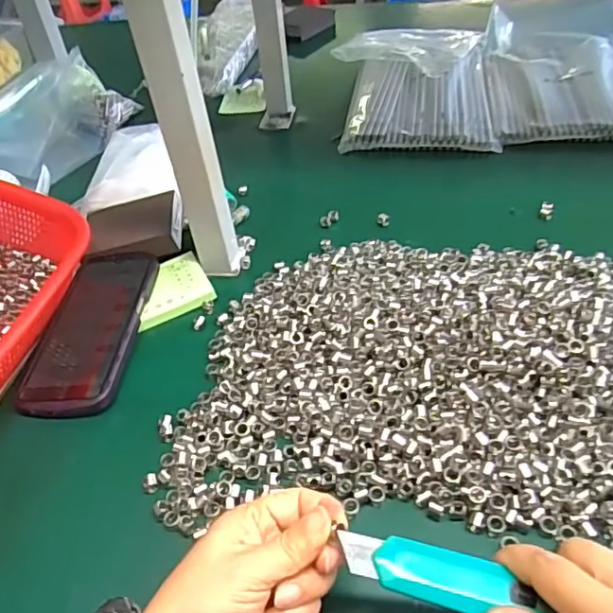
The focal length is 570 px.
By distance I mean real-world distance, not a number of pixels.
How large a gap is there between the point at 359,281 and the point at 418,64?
46.9cm

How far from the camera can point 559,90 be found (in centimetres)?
71.6

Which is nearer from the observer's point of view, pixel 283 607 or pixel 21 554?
pixel 283 607

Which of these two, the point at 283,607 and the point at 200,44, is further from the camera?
the point at 200,44

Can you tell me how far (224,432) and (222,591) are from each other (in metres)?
0.145

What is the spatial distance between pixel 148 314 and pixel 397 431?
0.247m

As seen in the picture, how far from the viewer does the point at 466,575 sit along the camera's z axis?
0.264 metres

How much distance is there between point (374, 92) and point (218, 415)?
0.555 m

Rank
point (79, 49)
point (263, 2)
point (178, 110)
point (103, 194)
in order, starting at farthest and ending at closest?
point (79, 49) → point (263, 2) → point (103, 194) → point (178, 110)

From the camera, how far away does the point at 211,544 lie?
0.911 feet

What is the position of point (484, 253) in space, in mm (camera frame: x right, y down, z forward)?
(161, -48, 512)

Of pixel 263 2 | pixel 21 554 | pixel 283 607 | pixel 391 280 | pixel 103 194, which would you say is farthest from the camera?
pixel 263 2

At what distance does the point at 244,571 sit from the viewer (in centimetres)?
26.4

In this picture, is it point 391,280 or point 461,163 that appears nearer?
point 391,280

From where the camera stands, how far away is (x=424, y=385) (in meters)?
0.400

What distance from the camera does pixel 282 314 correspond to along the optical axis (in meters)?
0.463

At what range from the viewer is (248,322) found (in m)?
0.478

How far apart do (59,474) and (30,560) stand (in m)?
0.060

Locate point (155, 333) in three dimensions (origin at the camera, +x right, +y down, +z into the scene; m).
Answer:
(-0.130, 0.023, 0.491)

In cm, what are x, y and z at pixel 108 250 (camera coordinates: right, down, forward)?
(-19.3, -5.5, 55.2)

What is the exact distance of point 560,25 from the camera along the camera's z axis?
0.838m

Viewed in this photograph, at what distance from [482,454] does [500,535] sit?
0.159 ft

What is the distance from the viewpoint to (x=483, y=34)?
2.784 ft
